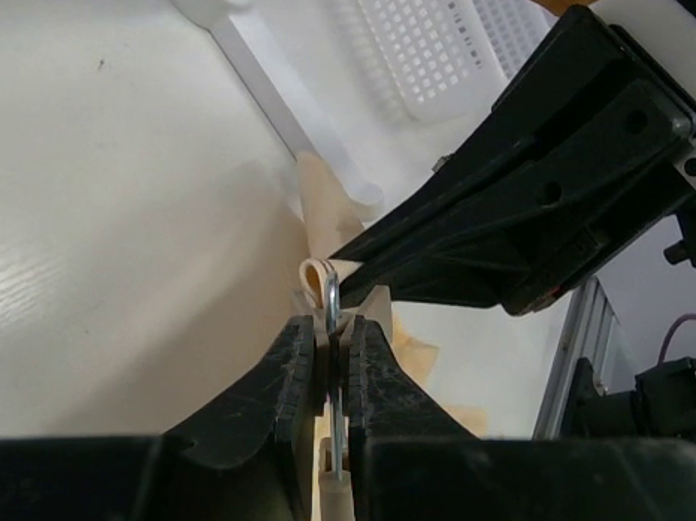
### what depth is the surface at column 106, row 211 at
27.1cm

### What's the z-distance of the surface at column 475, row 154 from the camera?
19.9cm

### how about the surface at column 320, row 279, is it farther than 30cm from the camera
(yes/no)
no

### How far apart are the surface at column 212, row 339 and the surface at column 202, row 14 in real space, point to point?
20.0cm

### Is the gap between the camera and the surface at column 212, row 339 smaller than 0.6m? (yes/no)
yes

